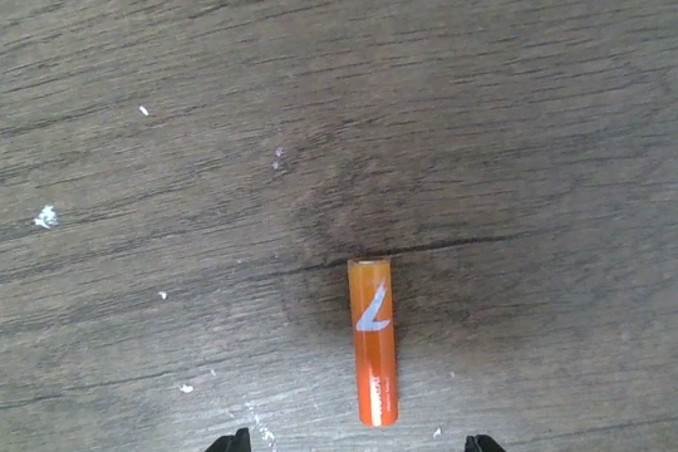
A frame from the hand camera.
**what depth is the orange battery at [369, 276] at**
Maybe 11.8 cm.

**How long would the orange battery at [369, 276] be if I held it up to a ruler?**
I'd put the orange battery at [369, 276] at 4.3 cm.

